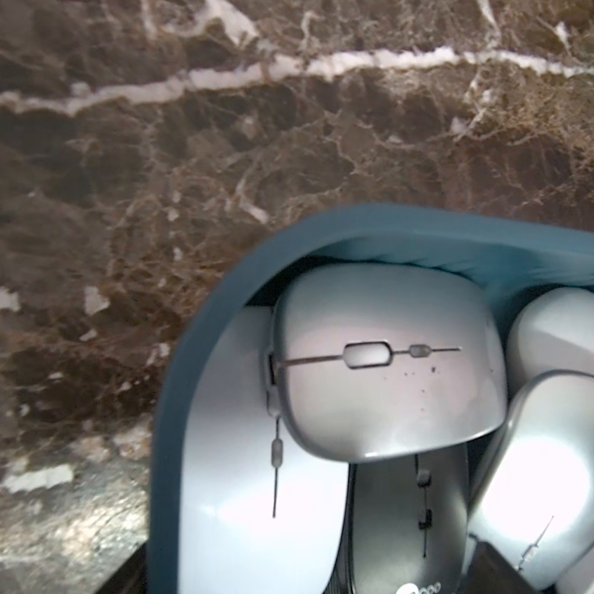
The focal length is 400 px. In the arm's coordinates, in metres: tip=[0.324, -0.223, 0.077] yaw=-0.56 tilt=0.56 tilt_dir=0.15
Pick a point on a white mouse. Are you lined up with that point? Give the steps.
White mouse: at (260, 526)
Where the gripper would land: (286, 517)
Error right in the image ≈ -0.008 m
Error up in the image ≈ -0.001 m
Image right, in the arm's axes = (cos(yaw), sin(yaw)) = (cos(-0.56), sin(-0.56)) = (0.847, -0.531)
Image up, in the arm's axes = (-sin(yaw), cos(yaw)) = (0.531, 0.847)
Move = error right · image right + error up · image up = -0.008 · (0.847, -0.531) + (-0.001) · (0.531, 0.847) = (-0.007, 0.003) m
Target = tip + move = (0.324, -0.223) + (-0.007, 0.003) = (0.317, -0.220) m
Length of the move = √((-0.007)² + 0.003²) = 0.008 m
Lined up (within 0.02 m)? 0.008 < 0.02, so yes
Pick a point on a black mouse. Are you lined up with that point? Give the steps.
Black mouse: at (396, 578)
Where the gripper would land: (286, 517)
Error right in the image ≈ 0.040 m
Error up in the image ≈ -0.032 m
Image right, in the arm's axes = (cos(yaw), sin(yaw)) = (cos(-0.56), sin(-0.56)) = (0.847, -0.531)
Image up, in the arm's axes = (-sin(yaw), cos(yaw)) = (0.531, 0.847)
Move = error right · image right + error up · image up = 0.040 · (0.847, -0.531) + (-0.032) · (0.531, 0.847) = (0.017, -0.048) m
Target = tip + move = (0.324, -0.223) + (0.017, -0.048) = (0.341, -0.271) m
Length of the move = √(0.017² + (-0.048)²) = 0.051 m
Lined up (within 0.02 m)? 0.051 ≥ 0.02, so no
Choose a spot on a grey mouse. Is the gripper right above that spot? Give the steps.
Grey mouse: at (387, 361)
Where the gripper would land: (286, 517)
Error right in the image ≈ 0.028 m
Error up in the image ≈ 0.040 m
Image right, in the arm's axes = (cos(yaw), sin(yaw)) = (cos(-0.56), sin(-0.56)) = (0.847, -0.531)
Image up, in the arm's axes = (-sin(yaw), cos(yaw)) = (0.531, 0.847)
Move = error right · image right + error up · image up = 0.028 · (0.847, -0.531) + 0.040 · (0.531, 0.847) = (0.045, 0.019) m
Target = tip + move = (0.324, -0.223) + (0.045, 0.019) = (0.369, -0.204) m
Length of the move = √(0.045² + 0.019²) = 0.049 m
Lined up (within 0.02 m)? 0.049 ≥ 0.02, so no
